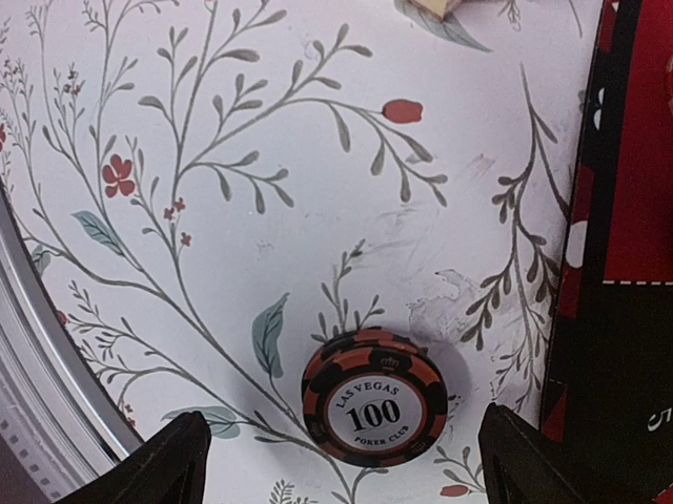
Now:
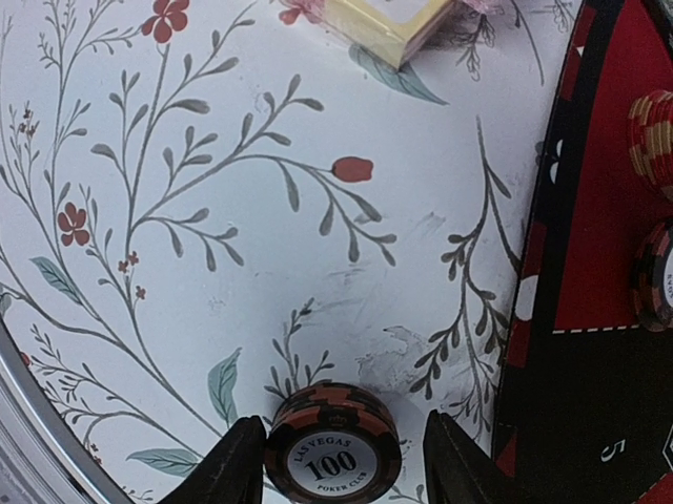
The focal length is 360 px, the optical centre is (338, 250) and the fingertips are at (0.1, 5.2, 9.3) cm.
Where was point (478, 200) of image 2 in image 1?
[526, 143]
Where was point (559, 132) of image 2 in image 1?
[601, 81]
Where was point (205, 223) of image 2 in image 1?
[255, 165]
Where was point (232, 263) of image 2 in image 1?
[282, 204]
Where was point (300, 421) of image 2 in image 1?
[349, 361]
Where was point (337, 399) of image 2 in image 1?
[387, 341]
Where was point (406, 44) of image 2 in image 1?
out of view
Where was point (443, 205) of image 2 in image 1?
[492, 147]
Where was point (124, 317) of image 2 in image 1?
[168, 266]
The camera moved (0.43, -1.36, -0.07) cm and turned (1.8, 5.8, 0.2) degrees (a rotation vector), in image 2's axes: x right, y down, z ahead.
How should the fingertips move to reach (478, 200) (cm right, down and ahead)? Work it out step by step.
Same point in image 1: (526, 143)
Lens distortion: too large to triangulate
Depth: about 9.7 cm
Right of the camera: about 4.0 cm
Down from the camera: about -1.4 cm
From the fingertips = (right, down, depth) - fingertips = (4.0, -1.4, 9.7) - (0.1, 5.2, 9.3) = (3.9, -6.6, 0.4) cm
Between the fingers? no
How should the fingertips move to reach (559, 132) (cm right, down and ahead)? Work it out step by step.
Same point in image 1: (601, 81)
Lens distortion: too large to triangulate
Depth: about 9.2 cm
Right of the camera: about 6.8 cm
Down from the camera: about -3.6 cm
From the fingertips = (right, down, depth) - fingertips = (6.8, -3.6, 9.2) - (0.1, 5.2, 9.3) = (6.7, -8.8, -0.1) cm
Between the fingers? no
